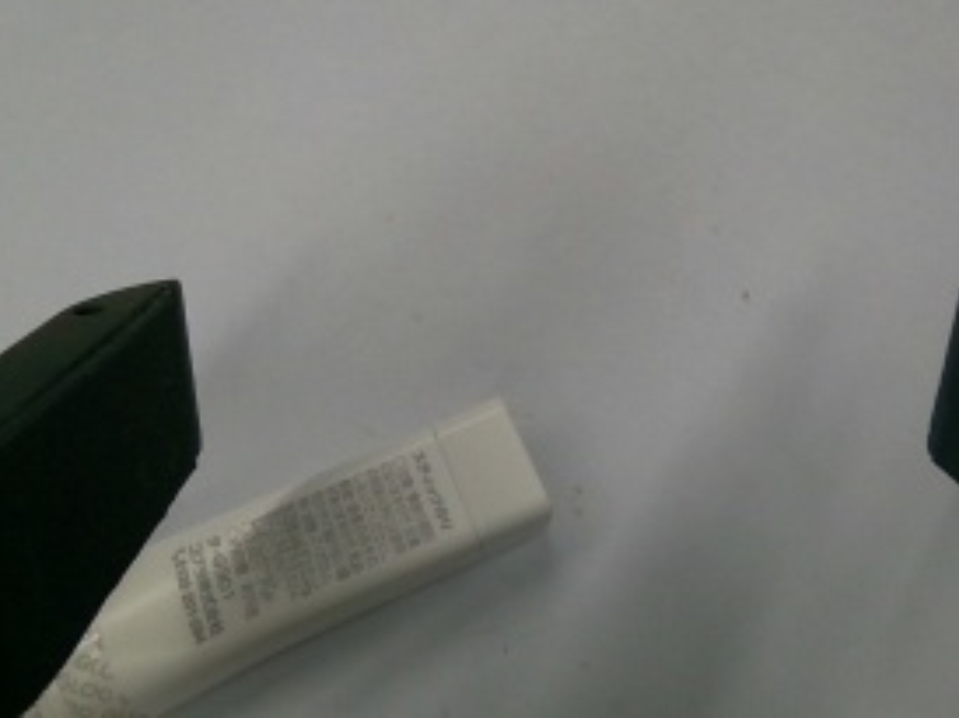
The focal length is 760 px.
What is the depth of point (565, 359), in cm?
14.1
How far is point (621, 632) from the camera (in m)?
0.123
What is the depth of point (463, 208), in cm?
15.4
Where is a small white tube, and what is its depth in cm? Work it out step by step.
Position in the image: (330, 548)
Endpoints: (243, 510), (304, 636)
Size in the image = √((304 − 243)² + (636 − 510)²) = 140 px
Real size ≈ 2.0 cm
Depth = focal length × real size / size in the image = 760 × 2.0 / 140 = 10.9 cm
